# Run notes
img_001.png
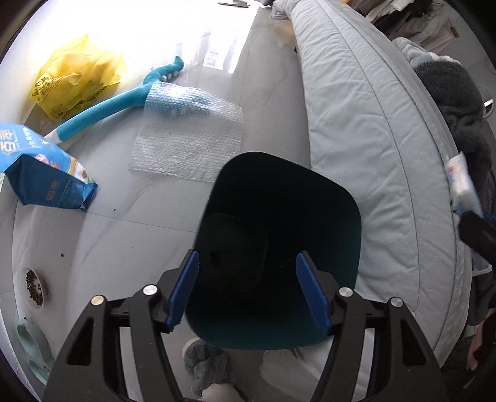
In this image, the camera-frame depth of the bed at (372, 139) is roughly 23 centimetres.
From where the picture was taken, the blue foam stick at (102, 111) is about 36 centimetres away.
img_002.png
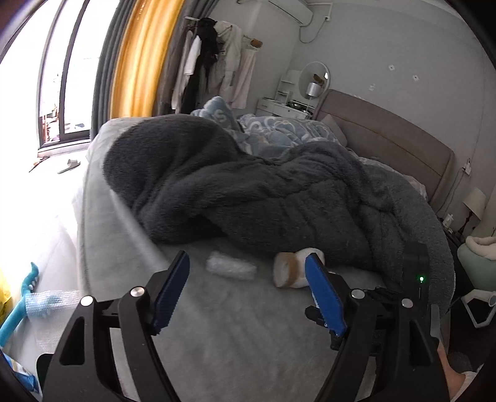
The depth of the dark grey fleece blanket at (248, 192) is 26 centimetres.
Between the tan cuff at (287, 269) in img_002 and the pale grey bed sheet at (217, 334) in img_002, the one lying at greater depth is the tan cuff.
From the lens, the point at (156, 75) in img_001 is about 45 centimetres away.
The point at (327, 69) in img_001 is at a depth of 33 centimetres.
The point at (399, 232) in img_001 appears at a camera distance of 18 centimetres.
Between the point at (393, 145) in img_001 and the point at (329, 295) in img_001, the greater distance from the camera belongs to the point at (393, 145) in img_001.
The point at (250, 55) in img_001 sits 65 centimetres from the camera.
